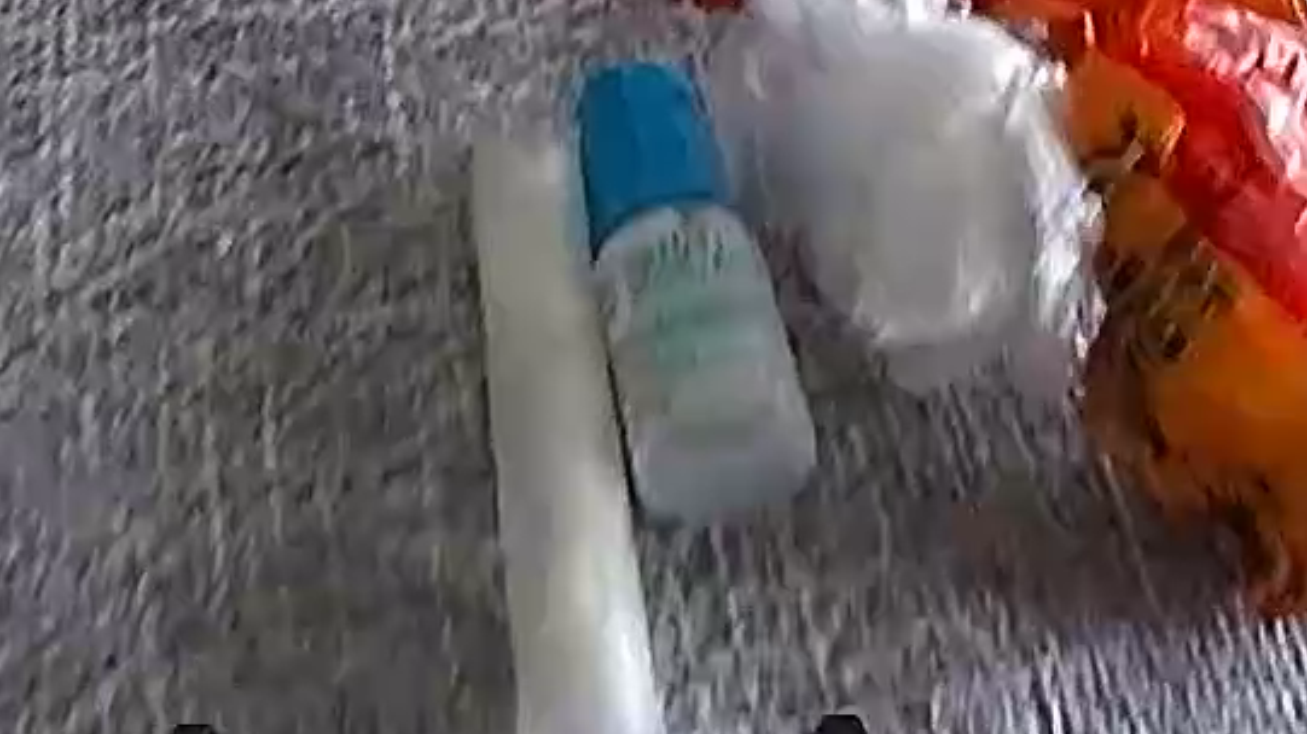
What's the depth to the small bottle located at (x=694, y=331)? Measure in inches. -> Roughly 6.2 in.
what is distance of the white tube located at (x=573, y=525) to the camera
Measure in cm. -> Roughly 14.9 cm.
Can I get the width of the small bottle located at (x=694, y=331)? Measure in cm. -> Roughly 1.9 cm.
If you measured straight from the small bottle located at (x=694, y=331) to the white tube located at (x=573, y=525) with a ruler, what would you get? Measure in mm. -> Roughly 25 mm.
